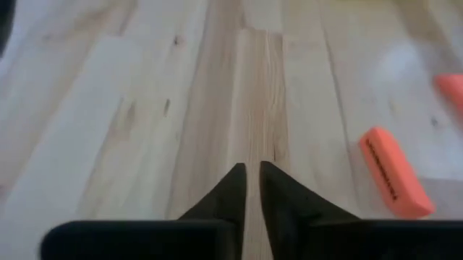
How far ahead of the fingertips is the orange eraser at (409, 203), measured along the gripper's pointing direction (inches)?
1.0 in
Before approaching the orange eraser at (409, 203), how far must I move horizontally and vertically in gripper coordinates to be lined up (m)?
right 0.101 m, down 0.037 m
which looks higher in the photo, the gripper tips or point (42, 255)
the gripper tips
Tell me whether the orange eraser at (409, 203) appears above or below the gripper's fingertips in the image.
below
